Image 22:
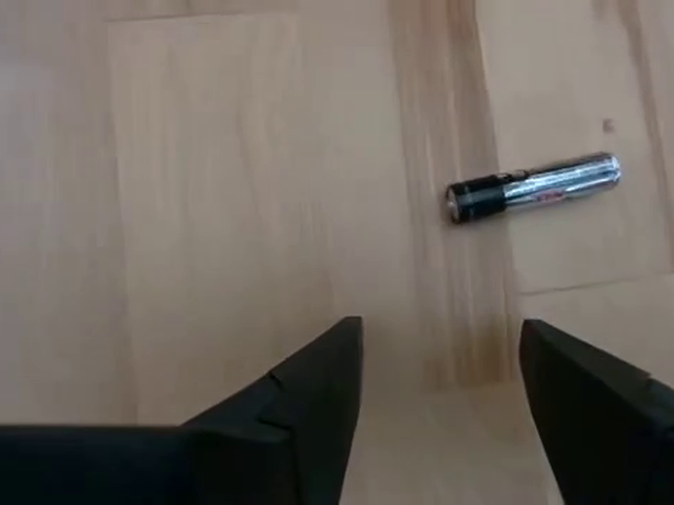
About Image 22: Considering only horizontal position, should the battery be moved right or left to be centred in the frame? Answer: Left.
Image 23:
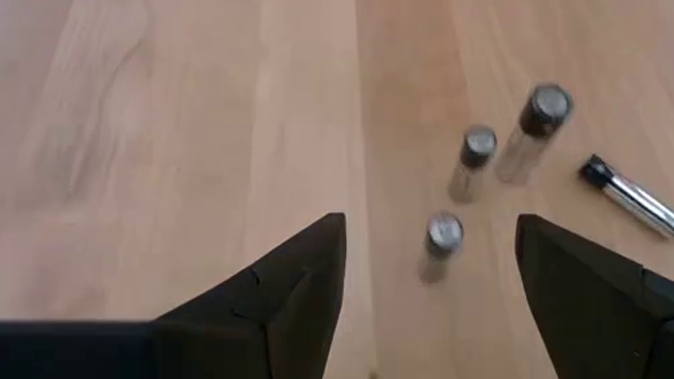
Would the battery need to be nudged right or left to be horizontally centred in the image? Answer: Left.
